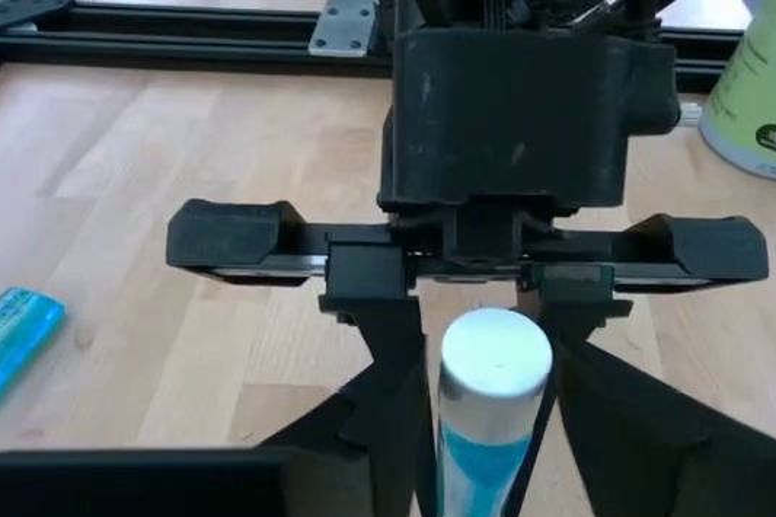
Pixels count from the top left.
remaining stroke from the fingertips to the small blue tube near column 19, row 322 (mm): 132
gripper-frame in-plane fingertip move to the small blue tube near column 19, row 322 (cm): left 24.4, then down 6.1
